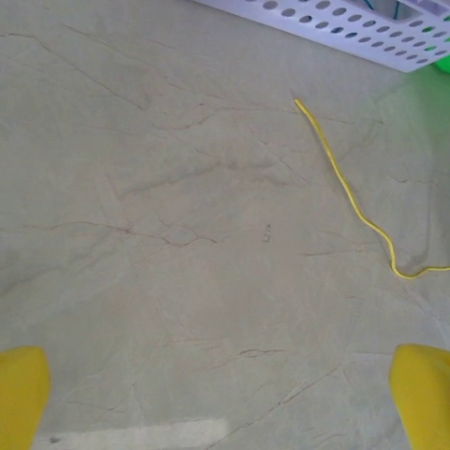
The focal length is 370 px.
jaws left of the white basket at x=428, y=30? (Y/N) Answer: Y
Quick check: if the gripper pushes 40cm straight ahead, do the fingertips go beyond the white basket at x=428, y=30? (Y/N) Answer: Y
